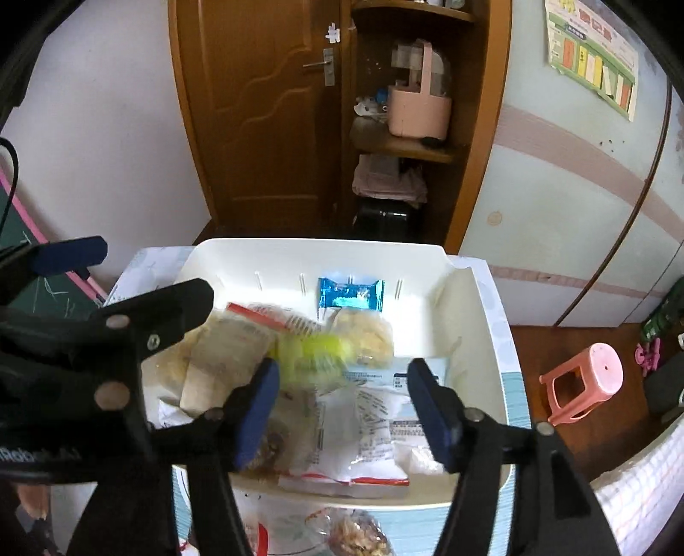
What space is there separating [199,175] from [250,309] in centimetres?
142.0

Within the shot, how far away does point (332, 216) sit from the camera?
4.742 feet

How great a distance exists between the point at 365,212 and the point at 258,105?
761 millimetres

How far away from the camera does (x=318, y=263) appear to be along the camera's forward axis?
0.296 m

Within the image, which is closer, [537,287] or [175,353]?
[175,353]

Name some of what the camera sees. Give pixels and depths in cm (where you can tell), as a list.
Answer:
- white bin [475,308]: 22.8 cm
- pink stool [586,381]
- blue candy wrapper [351,293]: 29.9 cm
- green pack [314,351]: 21.2 cm

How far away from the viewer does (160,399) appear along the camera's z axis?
19.5cm

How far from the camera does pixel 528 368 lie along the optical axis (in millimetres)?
921

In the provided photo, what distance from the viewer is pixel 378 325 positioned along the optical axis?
0.823ft

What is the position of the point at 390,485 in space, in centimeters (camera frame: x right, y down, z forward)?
(3.4, 13.4, 14.6)

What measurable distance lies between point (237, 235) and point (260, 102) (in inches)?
31.43

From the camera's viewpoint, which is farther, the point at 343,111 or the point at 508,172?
the point at 343,111

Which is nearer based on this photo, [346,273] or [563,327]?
[346,273]

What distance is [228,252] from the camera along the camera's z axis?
288mm

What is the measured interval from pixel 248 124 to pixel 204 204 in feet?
1.928

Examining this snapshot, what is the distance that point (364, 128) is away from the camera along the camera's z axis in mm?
727

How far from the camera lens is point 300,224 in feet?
4.931

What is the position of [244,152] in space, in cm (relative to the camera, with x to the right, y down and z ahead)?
(-51.3, -74.8, 115.8)
